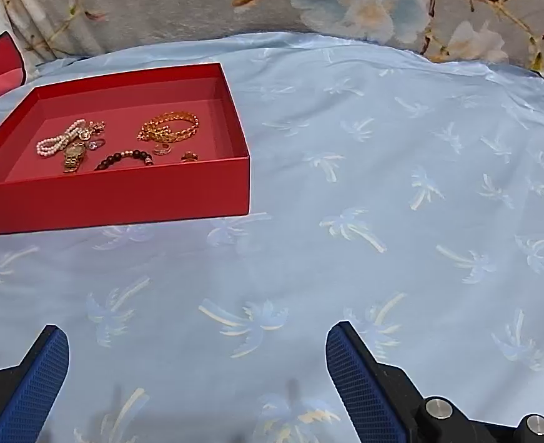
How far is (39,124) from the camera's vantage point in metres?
0.413

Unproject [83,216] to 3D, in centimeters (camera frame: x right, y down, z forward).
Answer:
(-14.1, -0.5, 26.8)

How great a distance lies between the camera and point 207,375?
0.192 meters

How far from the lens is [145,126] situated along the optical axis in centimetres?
39.3

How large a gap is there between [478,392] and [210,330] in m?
0.165

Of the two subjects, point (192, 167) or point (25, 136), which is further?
point (25, 136)

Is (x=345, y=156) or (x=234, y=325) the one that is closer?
(x=234, y=325)

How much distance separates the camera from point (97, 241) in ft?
0.869

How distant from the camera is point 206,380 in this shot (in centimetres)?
19.0

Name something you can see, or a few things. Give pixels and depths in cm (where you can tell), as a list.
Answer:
- pearl bracelet (60, 139)
- shallow red box (107, 203): 26.5 cm
- dark bead bracelet (119, 156)
- small ring (190, 156)
- gold chain bracelet (170, 127)

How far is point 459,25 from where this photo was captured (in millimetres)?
532

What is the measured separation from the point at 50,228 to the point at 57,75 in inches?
15.65

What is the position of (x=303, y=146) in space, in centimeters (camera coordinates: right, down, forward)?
(3.3, -7.5, 38.6)

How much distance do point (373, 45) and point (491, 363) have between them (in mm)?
513

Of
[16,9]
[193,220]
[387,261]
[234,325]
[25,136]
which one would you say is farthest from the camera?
[16,9]

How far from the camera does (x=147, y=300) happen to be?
0.748 feet

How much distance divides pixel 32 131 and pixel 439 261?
0.450 m

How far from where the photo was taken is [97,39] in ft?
1.880
